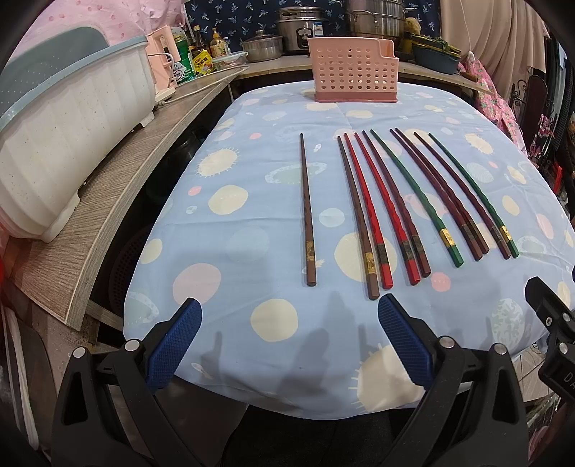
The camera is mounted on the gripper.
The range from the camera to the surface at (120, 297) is 40.8 centimetres.
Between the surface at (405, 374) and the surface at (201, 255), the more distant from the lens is the surface at (201, 255).
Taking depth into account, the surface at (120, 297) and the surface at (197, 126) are 52.9 centimetres apart.
